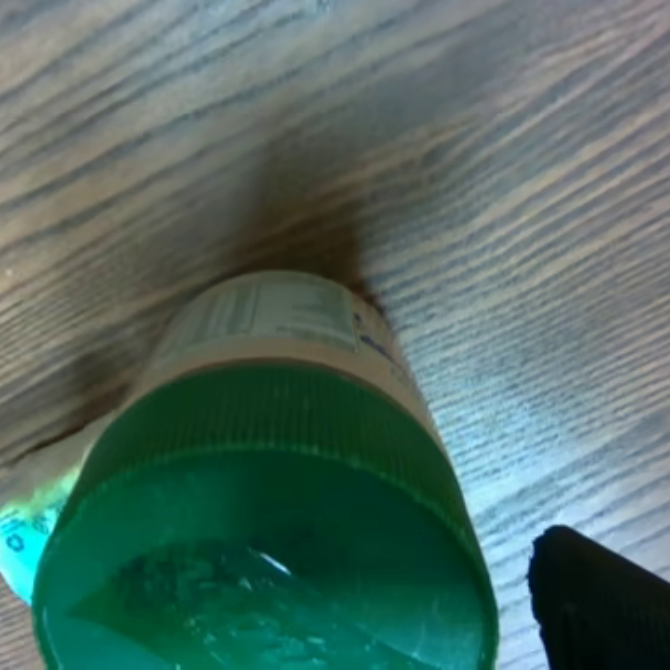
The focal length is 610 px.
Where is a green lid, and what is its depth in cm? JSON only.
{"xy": [265, 546], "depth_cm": 7.6}
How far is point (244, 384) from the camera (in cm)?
8.9
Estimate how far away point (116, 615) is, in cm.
8.2
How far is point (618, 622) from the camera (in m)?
0.073
